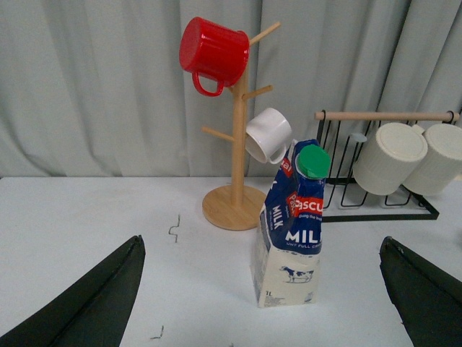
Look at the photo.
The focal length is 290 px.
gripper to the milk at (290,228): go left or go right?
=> I'd say right.
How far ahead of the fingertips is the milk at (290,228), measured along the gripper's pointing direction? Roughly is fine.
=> It's 6 in.
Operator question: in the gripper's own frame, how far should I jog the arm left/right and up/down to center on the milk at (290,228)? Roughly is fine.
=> Move the gripper 2 in right and 5 in down.
